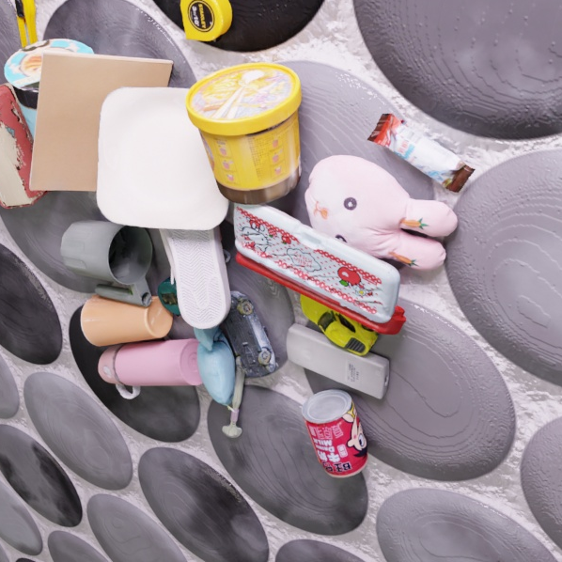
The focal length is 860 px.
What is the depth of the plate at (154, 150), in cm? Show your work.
Edge pixels: (165, 87), (165, 230)
Real span: about 16.7 cm
Apparent span = 230 - 87 = 143 px
Distance = focal length * real span / apparent span = 860 * 16.7 / 143 = 100.4 cm
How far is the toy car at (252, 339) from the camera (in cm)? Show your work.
Edge pixels: (231, 292), (273, 372)
Real span: about 11.9 cm
Apparent span = sqrt((273 - 231)^2 + (372 - 292)^2) = 90 px
Distance = focal length * real span / apparent span = 860 * 11.9 / 90 = 113.7 cm
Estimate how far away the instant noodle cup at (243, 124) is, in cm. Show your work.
Edge pixels: (247, 63), (247, 204)
Real span: about 14.8 cm
Apparent span = 204 - 63 = 141 px
Distance = focal length * real span / apparent span = 860 * 14.8 / 141 = 90.3 cm
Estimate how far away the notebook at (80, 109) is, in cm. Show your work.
Edge pixels: (39, 85), (168, 85)
Real span: about 15.6 cm
Apparent span = 168 - 39 = 129 px
Distance = focal length * real span / apparent span = 860 * 15.6 / 129 = 104.0 cm
